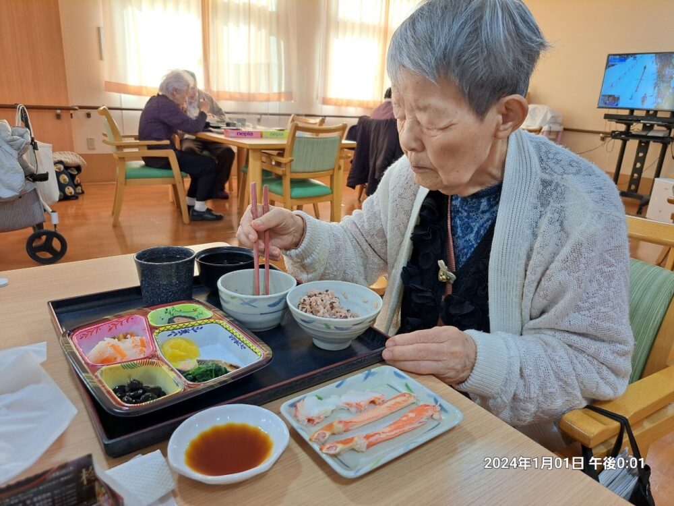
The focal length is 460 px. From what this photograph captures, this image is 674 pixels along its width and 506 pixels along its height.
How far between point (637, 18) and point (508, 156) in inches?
265

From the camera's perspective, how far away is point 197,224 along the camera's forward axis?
4027 mm

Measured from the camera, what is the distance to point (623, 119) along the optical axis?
5.46 metres

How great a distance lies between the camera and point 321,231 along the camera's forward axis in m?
1.11

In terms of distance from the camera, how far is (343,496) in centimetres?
51

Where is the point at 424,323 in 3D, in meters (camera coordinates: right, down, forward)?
(0.20, 0.16, 1.07)

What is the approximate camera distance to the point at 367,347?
0.82 meters

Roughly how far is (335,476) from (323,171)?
3.30m

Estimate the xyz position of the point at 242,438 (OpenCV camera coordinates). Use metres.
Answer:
(-0.12, 0.23, 0.57)

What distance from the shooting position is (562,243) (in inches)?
33.3

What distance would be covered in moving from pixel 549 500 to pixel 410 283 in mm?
594

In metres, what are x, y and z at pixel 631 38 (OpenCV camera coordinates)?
(3.84, -2.80, 6.03)

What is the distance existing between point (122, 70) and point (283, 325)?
5194 mm

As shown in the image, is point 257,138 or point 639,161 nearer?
point 257,138

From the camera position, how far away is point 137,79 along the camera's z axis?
5.15 metres

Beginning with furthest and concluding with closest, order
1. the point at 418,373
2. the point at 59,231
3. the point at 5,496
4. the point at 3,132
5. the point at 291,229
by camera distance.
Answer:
the point at 59,231 → the point at 3,132 → the point at 291,229 → the point at 418,373 → the point at 5,496

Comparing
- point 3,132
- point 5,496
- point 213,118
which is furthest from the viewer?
point 213,118

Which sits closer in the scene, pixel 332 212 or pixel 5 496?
pixel 5 496

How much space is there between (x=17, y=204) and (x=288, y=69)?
13.6ft

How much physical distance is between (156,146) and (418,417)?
13.3 ft

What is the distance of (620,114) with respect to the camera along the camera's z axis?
6000 mm

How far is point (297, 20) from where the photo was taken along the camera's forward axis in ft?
20.1

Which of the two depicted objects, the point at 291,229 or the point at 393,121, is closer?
the point at 291,229
